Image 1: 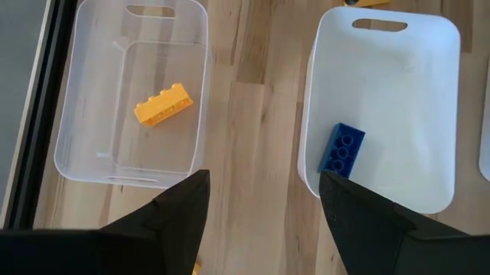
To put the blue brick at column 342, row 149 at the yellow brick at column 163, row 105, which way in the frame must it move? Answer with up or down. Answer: up
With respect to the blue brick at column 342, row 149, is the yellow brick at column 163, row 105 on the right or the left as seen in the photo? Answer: left
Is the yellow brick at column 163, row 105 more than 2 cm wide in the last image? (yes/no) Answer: yes
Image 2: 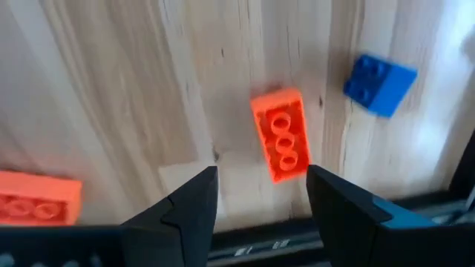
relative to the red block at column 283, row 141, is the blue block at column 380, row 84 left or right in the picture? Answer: right
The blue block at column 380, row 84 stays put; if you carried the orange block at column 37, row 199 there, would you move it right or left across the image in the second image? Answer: right
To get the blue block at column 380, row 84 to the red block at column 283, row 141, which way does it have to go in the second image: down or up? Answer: down
